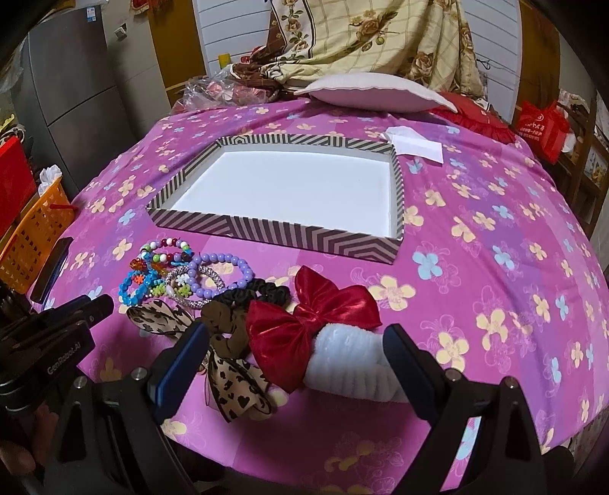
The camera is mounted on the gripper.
<question>Looking at this photo, what's the depth of the spot at <454, 114>? Round it. Spell it out.</question>
<answer>fifty-one centimetres</answer>
<question>Depth estimate for the red bow at <316, 316>, please. Round it. Spell it out.</question>
<answer>seventeen centimetres</answer>
<question>From the camera, how far is the pale cushion at <373, 95>? Round it. Spell it out.</question>
<answer>forty-six centimetres</answer>
<question>Check: the leopard-print bow at <228, 381> nearer than 30 centimetres to camera? Answer yes or no.</question>
<answer>yes</answer>
<question>What distance separates the spot at <370, 267> from the camera? Round it. Spell it out.</question>
<answer>twenty-three centimetres</answer>
<question>Need to know the nearer one: the spot at <347, 247> or the spot at <454, 101>.</question>
<answer>the spot at <347, 247></answer>
